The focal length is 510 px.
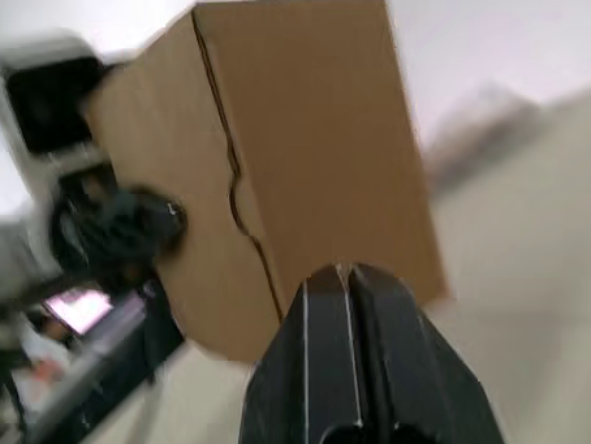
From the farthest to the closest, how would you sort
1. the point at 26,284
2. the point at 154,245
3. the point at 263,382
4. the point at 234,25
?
1. the point at 26,284
2. the point at 154,245
3. the point at 234,25
4. the point at 263,382

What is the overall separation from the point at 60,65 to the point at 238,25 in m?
0.124

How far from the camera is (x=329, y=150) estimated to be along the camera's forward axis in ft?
0.490

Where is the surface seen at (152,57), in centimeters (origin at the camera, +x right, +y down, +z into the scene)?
(-4.1, -4.7, 15.2)

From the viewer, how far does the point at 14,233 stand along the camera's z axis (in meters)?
0.290

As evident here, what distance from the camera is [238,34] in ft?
0.436

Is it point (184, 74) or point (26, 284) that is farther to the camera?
point (26, 284)

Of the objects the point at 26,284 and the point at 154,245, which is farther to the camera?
the point at 26,284

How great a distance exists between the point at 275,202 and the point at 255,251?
1.5 centimetres

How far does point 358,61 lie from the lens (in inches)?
6.14

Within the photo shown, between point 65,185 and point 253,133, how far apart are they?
12.9cm

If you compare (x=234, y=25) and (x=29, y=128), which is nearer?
(x=234, y=25)

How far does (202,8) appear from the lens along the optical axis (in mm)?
128

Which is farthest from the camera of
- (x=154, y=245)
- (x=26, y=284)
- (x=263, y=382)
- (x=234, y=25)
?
(x=26, y=284)

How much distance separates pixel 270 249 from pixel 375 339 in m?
0.072

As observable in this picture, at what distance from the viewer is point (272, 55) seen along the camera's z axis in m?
0.138

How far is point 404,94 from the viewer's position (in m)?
0.168

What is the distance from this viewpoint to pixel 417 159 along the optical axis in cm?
17.1

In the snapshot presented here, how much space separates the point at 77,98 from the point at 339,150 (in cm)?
13.7

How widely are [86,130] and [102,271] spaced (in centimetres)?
6.5

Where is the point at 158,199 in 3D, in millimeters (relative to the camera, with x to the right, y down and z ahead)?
(-48, -8, 181)

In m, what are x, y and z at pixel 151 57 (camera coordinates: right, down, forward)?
(-0.042, -0.048, 0.153)

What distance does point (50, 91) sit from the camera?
223 mm
